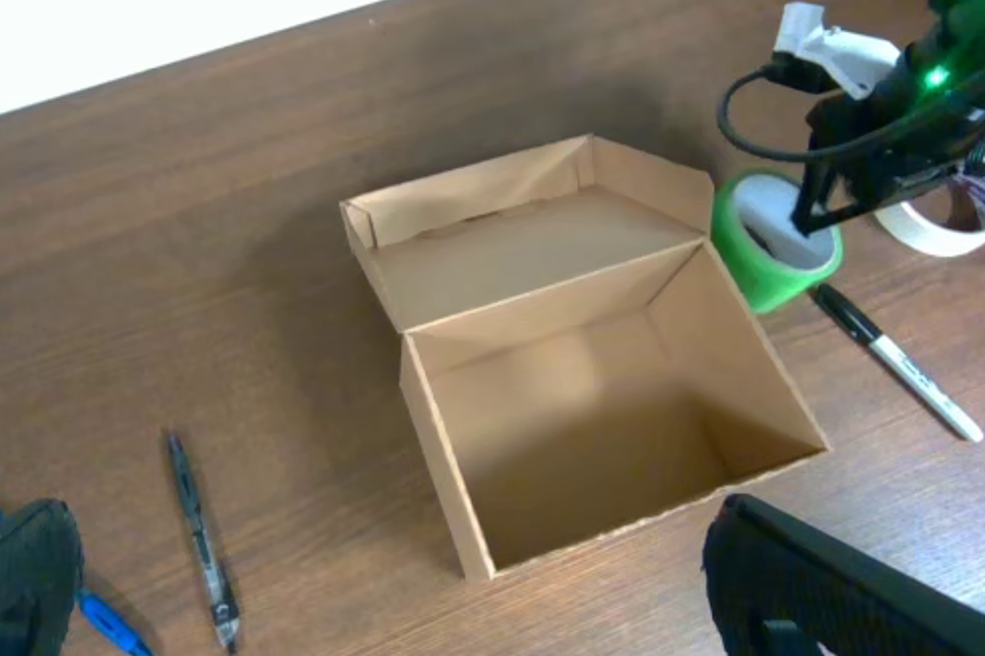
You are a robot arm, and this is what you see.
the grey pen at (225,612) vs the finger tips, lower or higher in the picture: lower
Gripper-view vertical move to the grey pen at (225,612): down
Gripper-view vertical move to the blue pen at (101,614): down
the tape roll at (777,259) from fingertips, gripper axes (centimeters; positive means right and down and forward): [25.0, 9.4, 33.3]
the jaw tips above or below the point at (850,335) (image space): below
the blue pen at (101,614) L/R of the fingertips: left
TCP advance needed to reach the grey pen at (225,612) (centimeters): 19.4
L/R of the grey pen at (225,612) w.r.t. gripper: left
